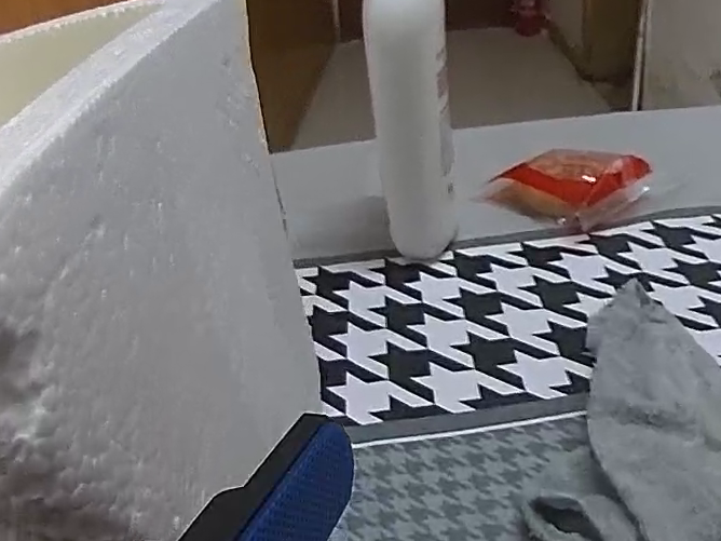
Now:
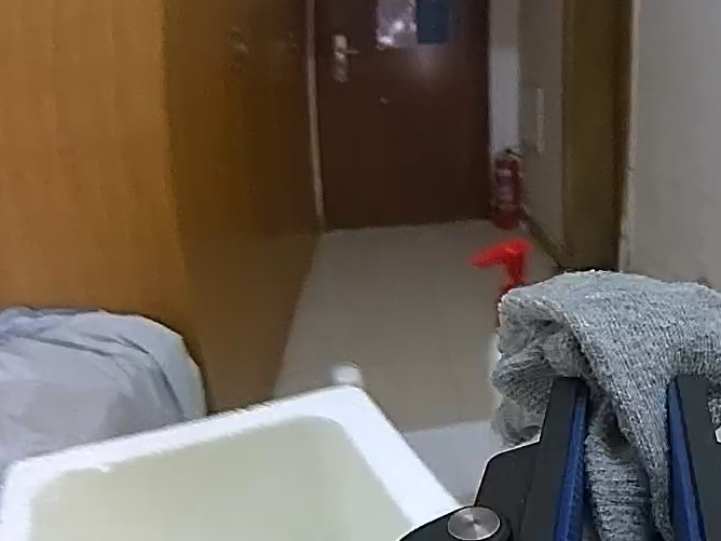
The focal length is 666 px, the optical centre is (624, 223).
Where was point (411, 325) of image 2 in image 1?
hidden
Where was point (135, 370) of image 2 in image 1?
hidden
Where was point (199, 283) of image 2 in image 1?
hidden
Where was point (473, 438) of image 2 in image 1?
hidden
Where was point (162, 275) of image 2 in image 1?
hidden
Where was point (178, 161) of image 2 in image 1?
out of view
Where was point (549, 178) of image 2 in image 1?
out of view
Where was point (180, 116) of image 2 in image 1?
out of view
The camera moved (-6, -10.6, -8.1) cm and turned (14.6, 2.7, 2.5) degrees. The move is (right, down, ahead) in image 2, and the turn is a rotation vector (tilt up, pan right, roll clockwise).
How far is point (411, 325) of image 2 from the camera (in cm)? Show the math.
Match in image 1: hidden, so can't triangulate
Estimated depth ≈ 249.2 cm
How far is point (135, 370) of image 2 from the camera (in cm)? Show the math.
Match in image 1: hidden, so can't triangulate
Estimated depth ≈ 99.4 cm
